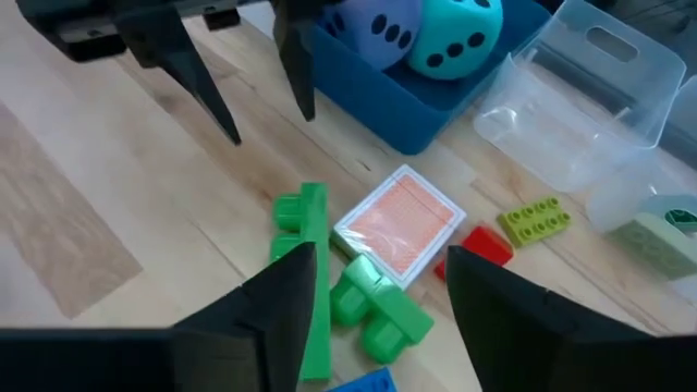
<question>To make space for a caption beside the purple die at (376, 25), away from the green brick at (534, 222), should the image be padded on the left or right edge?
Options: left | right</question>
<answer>left</answer>
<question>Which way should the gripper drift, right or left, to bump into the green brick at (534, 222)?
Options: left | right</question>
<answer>right</answer>
